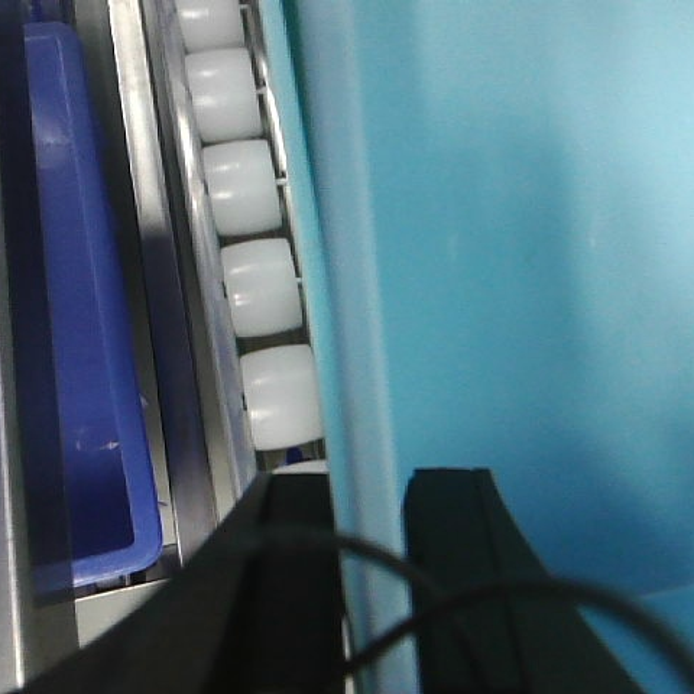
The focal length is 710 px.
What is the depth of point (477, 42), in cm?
17.8
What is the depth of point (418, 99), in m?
0.176
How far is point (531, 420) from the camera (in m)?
0.177
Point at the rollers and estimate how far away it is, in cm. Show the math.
Pixel: (262, 288)
Edges: (253, 240), (271, 334)
Size in pixels = √((271 − 253)² + (334 − 240)²) = 96 px
Physical size ≈ 3.2 cm
Distance = focal length × physical size / size in pixels = 710 × 3.2 / 96 = 23.7 cm
